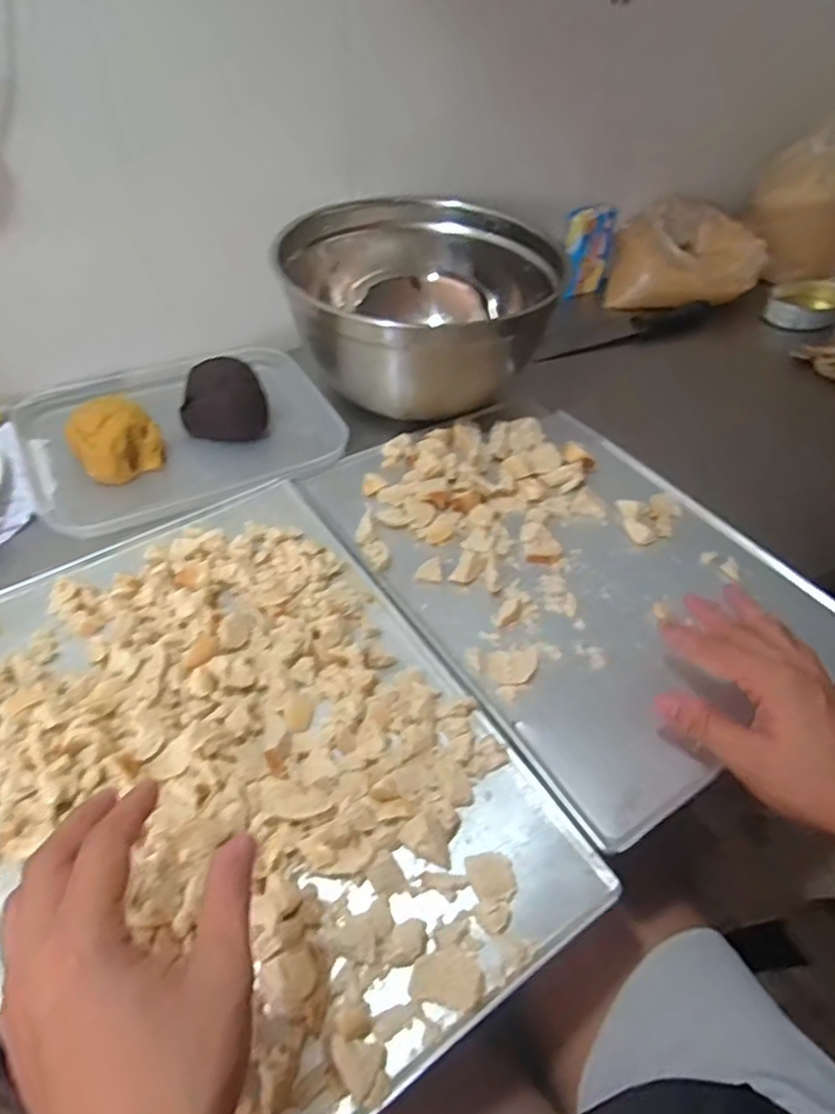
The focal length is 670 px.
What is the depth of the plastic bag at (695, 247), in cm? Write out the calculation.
Edges: (609, 269), (768, 257)
True size ≈ 23.6 cm
Size in the image = √((768 - 609)² + (269 - 257)²) = 159 px
Depth = focal length × true size / size in the image = 670 × 23.6 / 159 = 99.4 cm
